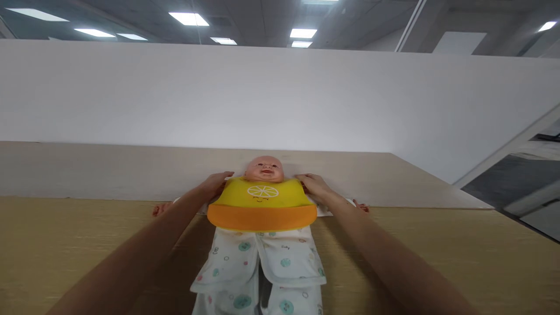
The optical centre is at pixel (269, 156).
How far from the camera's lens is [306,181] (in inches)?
14.19

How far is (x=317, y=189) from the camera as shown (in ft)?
1.08

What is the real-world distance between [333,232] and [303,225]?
0.11 meters

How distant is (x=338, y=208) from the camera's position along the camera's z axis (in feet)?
0.94

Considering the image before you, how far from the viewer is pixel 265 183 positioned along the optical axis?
0.39 meters

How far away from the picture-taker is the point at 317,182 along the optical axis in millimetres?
349

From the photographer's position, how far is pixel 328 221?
0.34 metres

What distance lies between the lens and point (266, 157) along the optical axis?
16.68 inches

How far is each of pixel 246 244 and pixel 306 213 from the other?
0.12 m

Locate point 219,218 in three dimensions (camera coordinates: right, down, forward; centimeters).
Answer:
(-9.0, 14.8, 25.7)

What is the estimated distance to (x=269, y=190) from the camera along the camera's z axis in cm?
33.3

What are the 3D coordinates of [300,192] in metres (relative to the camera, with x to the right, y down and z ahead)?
(0.075, 0.121, 0.352)

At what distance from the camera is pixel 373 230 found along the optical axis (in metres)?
0.25

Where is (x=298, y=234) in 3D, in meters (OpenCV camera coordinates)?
(0.050, 0.185, 0.253)

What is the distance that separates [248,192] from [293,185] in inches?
5.06

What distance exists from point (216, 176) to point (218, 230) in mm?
160
